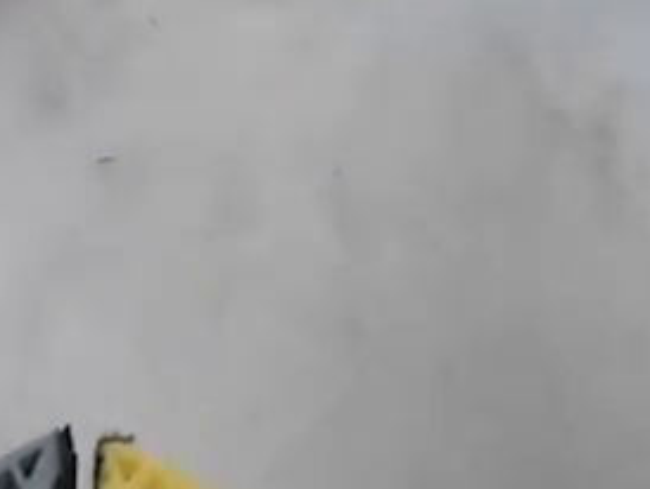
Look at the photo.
Going straight from pixel (561, 416) to the bare table at (470, 157) covers 42 millimeters.
The distance between the lens and the bare table at (470, 157) is 176 millimeters.
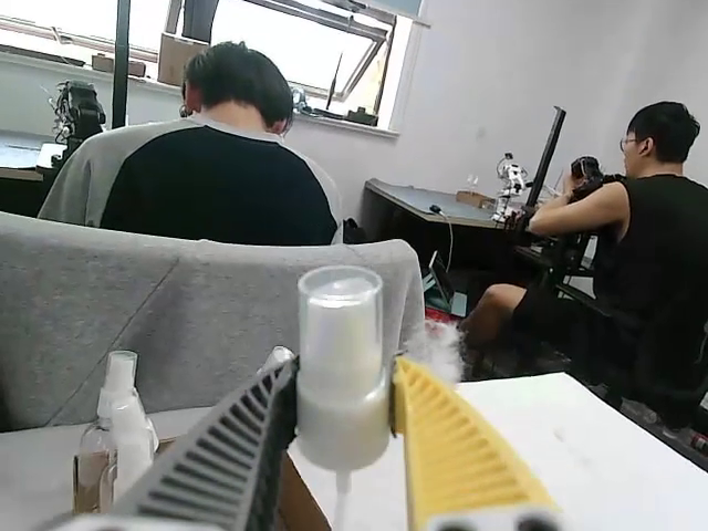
Going straight from the grey upholstered backrest at (167, 310) to pixel (631, 80) covers 3527 millimeters.
The distance between the lens and pixel (480, 386) is 709 millimeters.
